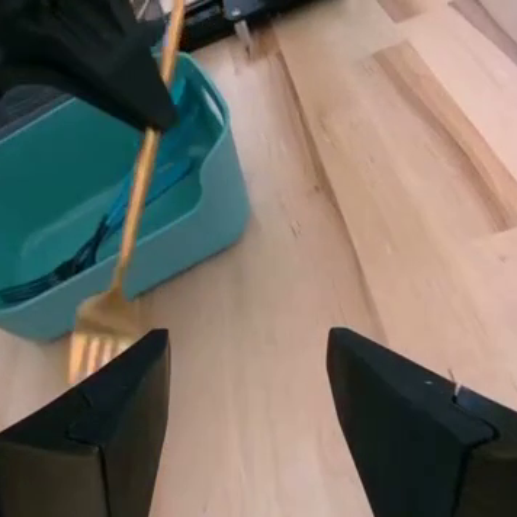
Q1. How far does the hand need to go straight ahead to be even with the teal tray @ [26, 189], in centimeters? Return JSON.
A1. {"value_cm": 26.5}

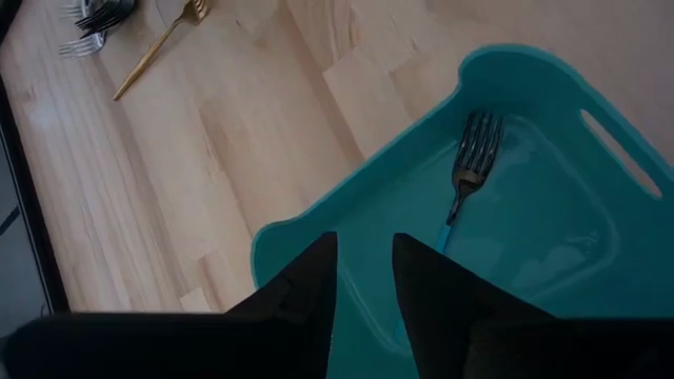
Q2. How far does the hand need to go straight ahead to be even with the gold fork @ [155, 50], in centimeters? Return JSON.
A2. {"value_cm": 31.7}

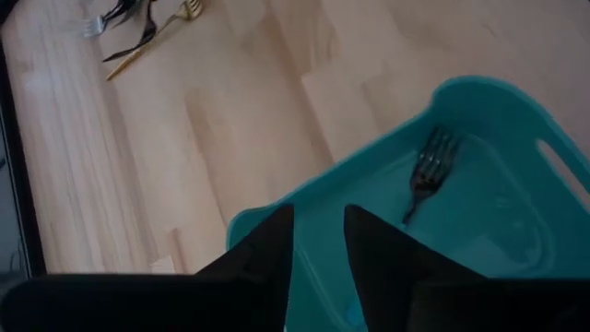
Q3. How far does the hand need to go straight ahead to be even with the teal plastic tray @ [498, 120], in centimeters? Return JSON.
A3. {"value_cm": 7.8}

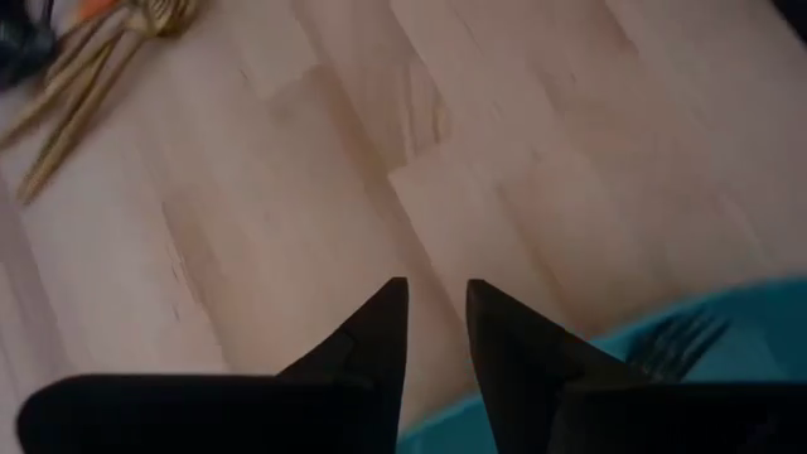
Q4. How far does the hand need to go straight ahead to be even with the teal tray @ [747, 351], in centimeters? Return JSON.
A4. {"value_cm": 5.4}

